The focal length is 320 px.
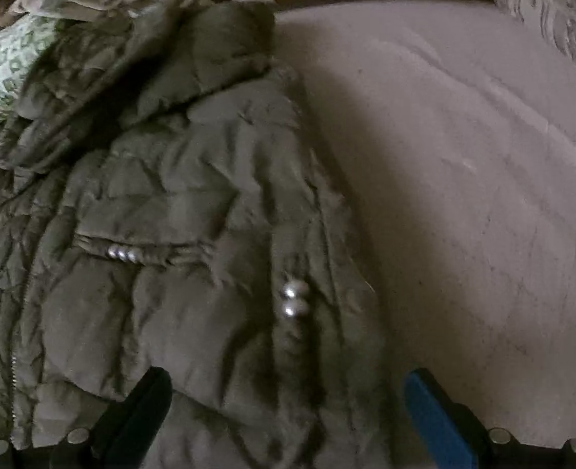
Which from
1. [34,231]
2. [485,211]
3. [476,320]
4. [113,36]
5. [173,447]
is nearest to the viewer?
[173,447]

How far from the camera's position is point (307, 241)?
0.158m

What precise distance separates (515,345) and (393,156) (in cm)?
16.0

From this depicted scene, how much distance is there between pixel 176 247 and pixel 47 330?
12.1cm

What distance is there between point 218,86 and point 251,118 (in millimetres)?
78

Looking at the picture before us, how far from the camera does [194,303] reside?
152mm

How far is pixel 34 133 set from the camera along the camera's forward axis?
24.4 centimetres

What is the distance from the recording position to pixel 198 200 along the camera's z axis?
0.659ft

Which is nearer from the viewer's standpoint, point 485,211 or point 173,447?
point 173,447

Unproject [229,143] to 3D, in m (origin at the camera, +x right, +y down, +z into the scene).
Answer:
(-0.043, -0.067, 0.224)

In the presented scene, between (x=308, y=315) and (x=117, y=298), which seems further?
(x=117, y=298)

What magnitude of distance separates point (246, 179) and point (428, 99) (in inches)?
7.74

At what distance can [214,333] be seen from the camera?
0.453 feet

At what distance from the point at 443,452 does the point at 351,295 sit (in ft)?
0.270

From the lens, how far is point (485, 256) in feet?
0.567

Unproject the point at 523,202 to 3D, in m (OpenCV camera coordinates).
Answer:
(0.172, -0.030, 0.186)

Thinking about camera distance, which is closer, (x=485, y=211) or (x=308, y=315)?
(x=308, y=315)

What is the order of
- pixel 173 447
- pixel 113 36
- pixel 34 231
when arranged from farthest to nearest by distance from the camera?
pixel 113 36 → pixel 34 231 → pixel 173 447

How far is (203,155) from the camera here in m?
0.226

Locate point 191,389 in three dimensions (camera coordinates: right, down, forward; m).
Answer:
(-0.044, 0.069, 0.127)

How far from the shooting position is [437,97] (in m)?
0.261

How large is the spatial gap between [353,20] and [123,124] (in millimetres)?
360

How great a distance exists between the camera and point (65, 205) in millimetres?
258
